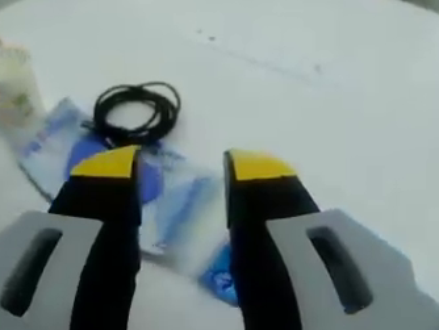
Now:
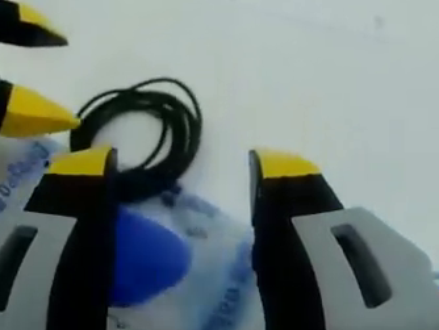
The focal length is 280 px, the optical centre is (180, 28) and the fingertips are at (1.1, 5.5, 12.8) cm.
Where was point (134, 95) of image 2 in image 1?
[139, 91]
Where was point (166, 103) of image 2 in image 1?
[159, 99]
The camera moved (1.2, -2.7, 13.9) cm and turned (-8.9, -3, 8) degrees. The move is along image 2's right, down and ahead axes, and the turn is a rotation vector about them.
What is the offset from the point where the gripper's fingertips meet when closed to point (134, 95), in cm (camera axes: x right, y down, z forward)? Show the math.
Match in image 1: (139, 91)
Lens distortion: small
Corrected for the turn = (139, 91) rotated by (8.9, 3, -8) degrees = (161, 50)
Parallax in y = 50 - 95 = -45 px
Pixels from centre = 50 - 28 = 22 px
Depth = (focal length * move down - pixels from centre * move ahead) / parallax = (280 * (-2.7) - 22 * 13.9) / (-45) = (-756 - 305.8) / (-45) = -1061.8 / (-45) = 23.6 cm
Right of the camera ≈ -4.0 cm
Down from the camera ≈ 5.8 cm
From the fingertips = (right, down, depth) - fingertips = (-4.0, 5.8, 23.6) - (1.1, 5.5, 12.8) = (-5.1, 0.3, 10.8) cm
Would the fingertips close on that exact spot? no
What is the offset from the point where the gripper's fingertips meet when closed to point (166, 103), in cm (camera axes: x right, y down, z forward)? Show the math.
Match in image 1: (159, 99)
Lens distortion: small
Corrected for the turn = (159, 99) rotated by (8.9, 3, -8) degrees = (181, 55)
Parallax in y = 55 - 103 = -48 px
Pixels from centre = 55 - 28 = 27 px
Depth = (focal length * move down - pixels from centre * move ahead) / parallax = (280 * (-2.7) - 27 * 13.9) / (-48) = (-756 - 375.3) / (-48) = -1131.3 / (-48) = 23.6 cm
Right of the camera = (x - centre x) * depth / focal length = (166 - 180) * 23.6 / 280 = -1.2 cm
Down from the camera = (y - centre y) * depth / focal length = (103 - 28) * 23.6 / 280 = 6.3 cm
From the fingertips = (right, down, depth) - fingertips = (-1.2, 6.3, 23.6) - (1.1, 5.5, 12.8) = (-2.3, 0.8, 10.8) cm
Would the fingertips close on that exact spot? no
